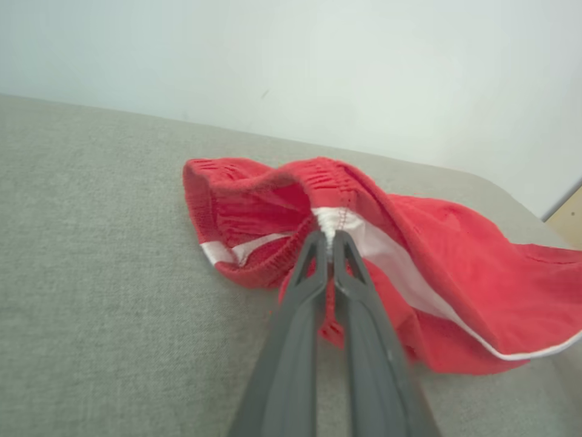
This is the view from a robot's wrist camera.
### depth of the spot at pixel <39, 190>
The spot at pixel <39, 190> sits 7.9 inches from the camera.

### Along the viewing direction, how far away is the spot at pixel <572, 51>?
The camera sees the spot at pixel <572, 51> at a depth of 25.6 inches.

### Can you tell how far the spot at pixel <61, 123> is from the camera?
In camera coordinates, the spot at pixel <61, 123> has a depth of 10.7 inches.

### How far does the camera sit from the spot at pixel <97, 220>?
Seen from the camera, the spot at pixel <97, 220> lies at a depth of 7.7 inches.

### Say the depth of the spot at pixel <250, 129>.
Seen from the camera, the spot at pixel <250, 129> lies at a depth of 22.5 inches.

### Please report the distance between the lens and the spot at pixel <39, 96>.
Along the camera's viewing axis, the spot at pixel <39, 96> is 17.8 inches out.

